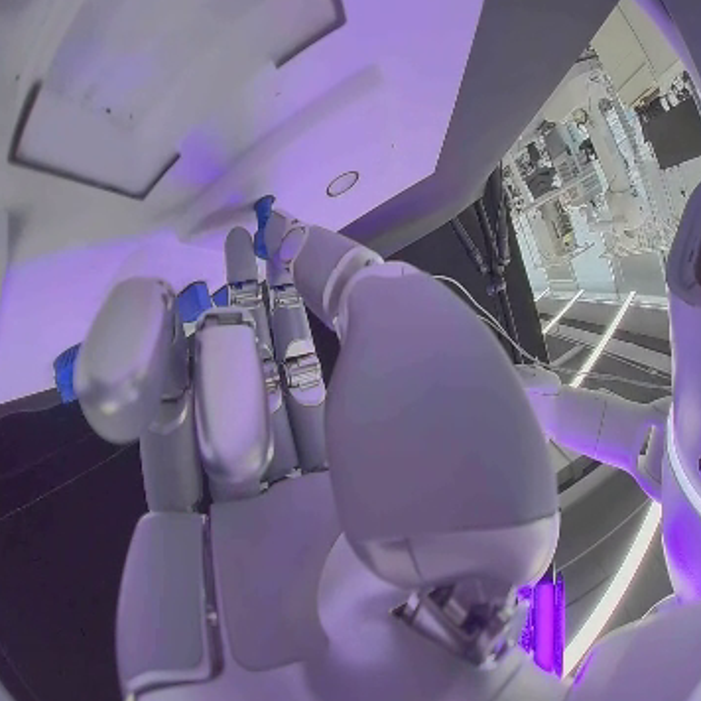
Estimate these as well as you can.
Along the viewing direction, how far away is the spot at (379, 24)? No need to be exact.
0.06 m

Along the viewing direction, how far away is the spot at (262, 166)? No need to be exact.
0.10 m

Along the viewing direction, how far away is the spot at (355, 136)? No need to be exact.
0.12 m

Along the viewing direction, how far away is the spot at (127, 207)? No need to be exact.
0.07 m

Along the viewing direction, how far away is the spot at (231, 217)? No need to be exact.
0.12 m

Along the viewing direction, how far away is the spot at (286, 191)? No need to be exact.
0.13 m

